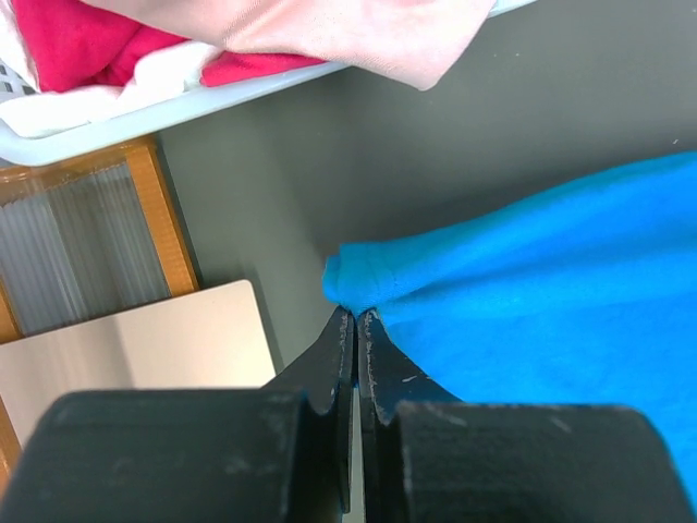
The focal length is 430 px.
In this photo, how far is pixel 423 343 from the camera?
0.309m

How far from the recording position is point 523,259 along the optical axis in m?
0.273

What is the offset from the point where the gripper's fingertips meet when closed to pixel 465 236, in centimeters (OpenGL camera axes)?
(6.7, 3.4, -11.0)

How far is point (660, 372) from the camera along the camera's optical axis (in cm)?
29.8

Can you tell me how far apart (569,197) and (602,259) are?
1.98 inches

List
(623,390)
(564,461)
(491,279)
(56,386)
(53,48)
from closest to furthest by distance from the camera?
(564,461), (53,48), (491,279), (623,390), (56,386)

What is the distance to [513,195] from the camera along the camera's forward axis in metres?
0.301

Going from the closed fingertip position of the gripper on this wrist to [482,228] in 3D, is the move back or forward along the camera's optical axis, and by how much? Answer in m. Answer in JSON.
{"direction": "forward", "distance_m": 0.112}

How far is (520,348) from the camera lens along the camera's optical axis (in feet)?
1.005

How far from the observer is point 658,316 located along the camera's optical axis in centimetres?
29.3

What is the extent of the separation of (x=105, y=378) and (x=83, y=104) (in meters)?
0.204

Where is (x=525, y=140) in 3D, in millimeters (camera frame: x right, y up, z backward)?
(120, 85, -295)

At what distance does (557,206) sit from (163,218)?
27.4 cm

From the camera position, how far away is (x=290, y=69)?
0.204 metres

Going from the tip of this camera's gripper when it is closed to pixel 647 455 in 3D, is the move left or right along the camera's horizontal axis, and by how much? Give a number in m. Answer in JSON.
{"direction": "right", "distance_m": 0.021}

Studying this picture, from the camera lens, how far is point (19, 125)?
0.764ft

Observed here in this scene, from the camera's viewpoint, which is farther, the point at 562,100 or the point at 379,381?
the point at 562,100

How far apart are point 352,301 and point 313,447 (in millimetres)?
99

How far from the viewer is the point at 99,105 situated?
231 millimetres

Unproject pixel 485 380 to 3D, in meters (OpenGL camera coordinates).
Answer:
(0.097, -0.087, -0.313)

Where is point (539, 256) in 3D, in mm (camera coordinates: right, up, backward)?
(120, 4, -273)

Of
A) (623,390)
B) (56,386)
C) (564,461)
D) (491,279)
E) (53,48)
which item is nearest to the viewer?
(564,461)

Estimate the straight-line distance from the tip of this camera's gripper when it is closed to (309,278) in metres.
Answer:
0.184

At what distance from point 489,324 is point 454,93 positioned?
16.5 cm

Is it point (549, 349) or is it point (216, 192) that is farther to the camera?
point (216, 192)

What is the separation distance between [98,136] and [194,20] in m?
0.095

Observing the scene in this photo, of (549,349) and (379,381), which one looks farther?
(549,349)
